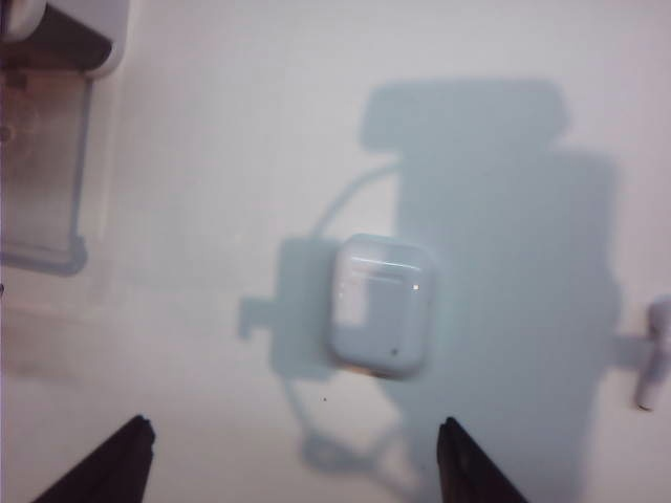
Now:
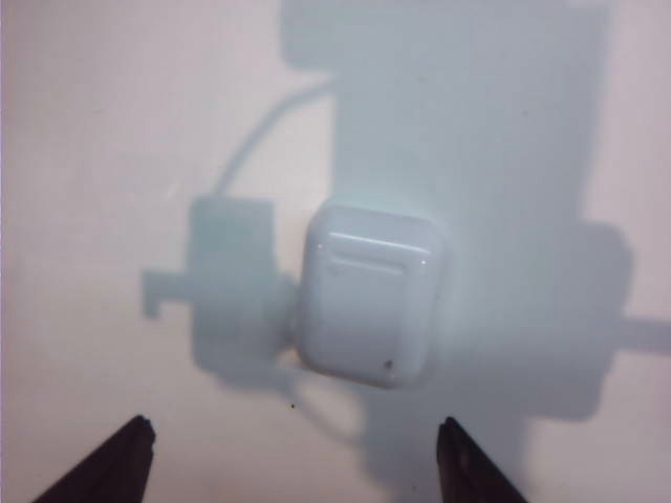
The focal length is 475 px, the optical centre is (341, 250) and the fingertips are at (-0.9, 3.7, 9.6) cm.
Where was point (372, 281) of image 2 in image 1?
[380, 289]
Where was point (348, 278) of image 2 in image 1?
[364, 287]
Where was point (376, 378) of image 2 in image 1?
[386, 364]
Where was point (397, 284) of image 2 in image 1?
[398, 291]
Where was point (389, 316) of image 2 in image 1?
[393, 315]
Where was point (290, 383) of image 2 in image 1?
[329, 378]
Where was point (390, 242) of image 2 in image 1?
[393, 263]
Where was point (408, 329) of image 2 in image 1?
[407, 325]
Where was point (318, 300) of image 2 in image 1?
[342, 304]
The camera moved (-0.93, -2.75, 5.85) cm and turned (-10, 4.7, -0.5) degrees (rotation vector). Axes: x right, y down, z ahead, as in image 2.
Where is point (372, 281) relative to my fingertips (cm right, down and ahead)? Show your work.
Match in image 1: (380, 289)
Lens distortion: small
With the camera's turn undone = (380, 289) rotated by (10, -4.7, 0.5) degrees = (341, 206)
Disparity in y = 206 - 281 = -75 px
Pixels from centre = 206 - 250 = -44 px
Depth = (focal length * move down - pixels from centre * move ahead) / disparity = (475 * (-2.75) - (-44) * 5.85) / (-75) = (-1306.25 - (-257.4)) / (-75) = -1048.85 / (-75) = 14.0 cm
Right of the camera = (x - centre x) * depth / focal length = (372 - 341) * 14.0 / 475 = 0.9 cm
Down from the camera = (y - centre y) * depth / focal length = (281 - 250) * 14.0 / 475 = 0.9 cm
Offset = (right, down, depth) - fingertips = (0.9, 0.9, 14.0) - (-0.9, 3.7, 9.6) = (1.8, -2.8, 4.4) cm
Would closing now pinch that exact spot? no
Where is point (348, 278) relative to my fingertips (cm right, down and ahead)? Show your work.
Match in image 1: (364, 287)
Lens distortion: small
With the camera's turn undone = (364, 287) rotated by (10, -4.7, 0.5) degrees = (325, 204)
Disparity in y = 204 - 278 = -74 px
Pixels from centre = 204 - 250 = -46 px
Depth = (focal length * move down - pixels from centre * move ahead) / disparity = (475 * (-2.75) - (-46) * 5.85) / (-74) = (-1306.25 - (-269.1)) / (-74) = -1037.15 / (-74) = 14.0 cm
Right of the camera = (x - centre x) * depth / focal length = (348 - 341) * 14.0 / 475 = 0.2 cm
Down from the camera = (y - centre y) * depth / focal length = (278 - 250) * 14.0 / 475 = 0.8 cm
Offset = (right, down, depth) - fingertips = (0.2, 0.8, 14.0) - (-0.9, 3.7, 9.6) = (1.1, -2.9, 4.4) cm
Would closing now pinch that exact spot? no
